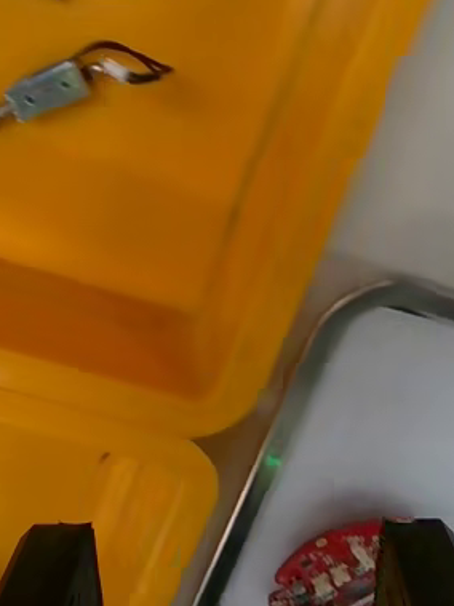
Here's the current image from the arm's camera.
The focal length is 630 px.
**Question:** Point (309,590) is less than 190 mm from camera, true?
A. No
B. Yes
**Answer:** A

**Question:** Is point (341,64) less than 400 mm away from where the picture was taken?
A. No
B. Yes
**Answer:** B

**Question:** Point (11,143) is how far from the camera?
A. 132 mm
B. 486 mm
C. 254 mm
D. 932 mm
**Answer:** C

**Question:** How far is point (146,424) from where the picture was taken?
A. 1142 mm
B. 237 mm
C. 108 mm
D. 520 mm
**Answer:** B

